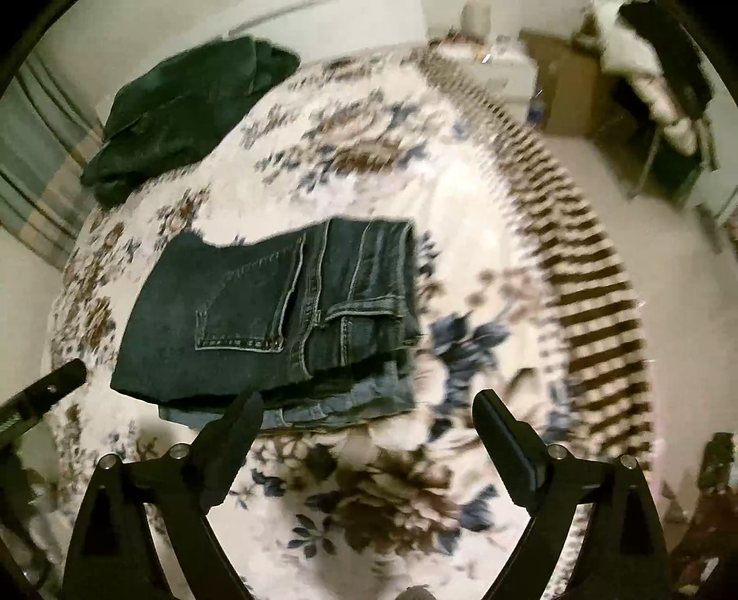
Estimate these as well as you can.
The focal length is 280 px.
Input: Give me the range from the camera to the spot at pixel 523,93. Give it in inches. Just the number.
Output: 32
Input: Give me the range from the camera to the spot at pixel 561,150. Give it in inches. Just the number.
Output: 38
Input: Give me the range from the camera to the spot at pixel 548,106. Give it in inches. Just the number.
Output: 34
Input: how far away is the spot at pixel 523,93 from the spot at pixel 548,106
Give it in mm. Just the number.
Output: 173
